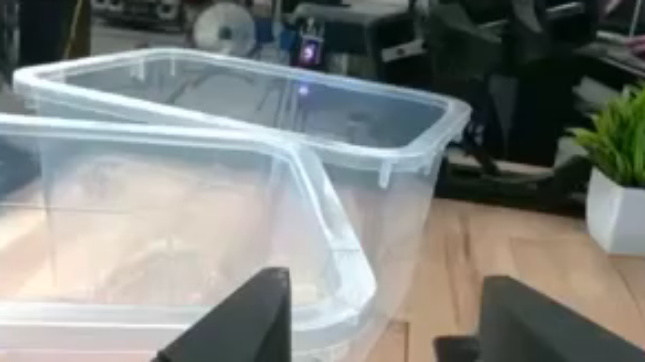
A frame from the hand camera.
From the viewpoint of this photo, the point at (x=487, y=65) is 53 cm away.
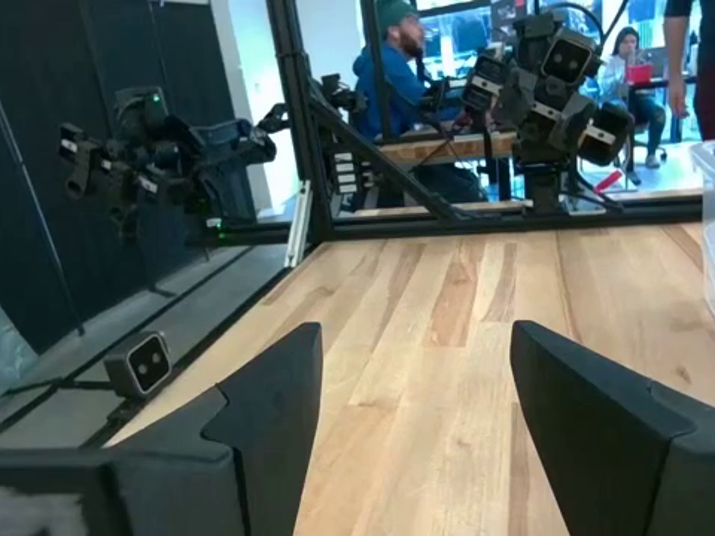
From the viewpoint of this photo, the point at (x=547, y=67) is 53 cm away.
